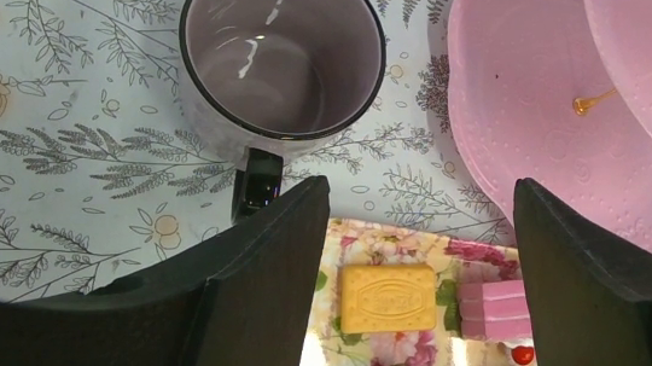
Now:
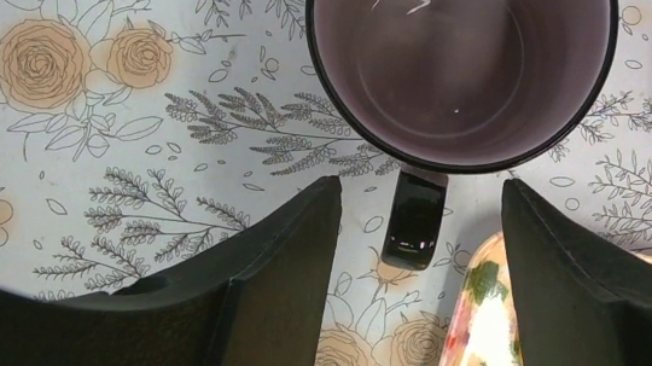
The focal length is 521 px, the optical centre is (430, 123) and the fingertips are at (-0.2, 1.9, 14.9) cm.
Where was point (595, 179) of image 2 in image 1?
[384, 186]
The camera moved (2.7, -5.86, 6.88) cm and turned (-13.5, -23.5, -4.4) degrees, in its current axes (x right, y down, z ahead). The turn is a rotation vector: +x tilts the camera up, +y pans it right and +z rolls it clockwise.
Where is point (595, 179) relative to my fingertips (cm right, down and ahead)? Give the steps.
Match in image 1: (384, 186)
Lens distortion: small
With the camera's turn undone = (384, 186) rotated by (13.5, 23.5, 4.4) degrees = (605, 66)
Shift in y = 66 − 179 = -113 px
Pixels from centre = 66 − 123 = -57 px
Depth = (focal length × move down − pixels from centre × move ahead) / shift = (521 × (-5.86) − (-57) × 6.88) / (-113) = (-3053.06 − (-392.16)) / (-113) = -2660.9 / (-113) = 23.5 cm
Right of the camera = (x − centre x) × depth / focal length = (595 − 430) × 23.5 / 521 = 7.4 cm
Down from the camera = (y − centre y) × depth / focal length = (179 − 123) × 23.5 / 521 = 2.5 cm
From the fingertips = (right, down, depth) − fingertips = (7.4, 2.5, 23.5) − (-0.2, 1.9, 14.9) = (7.6, 0.6, 8.6) cm
Between the fingers? no
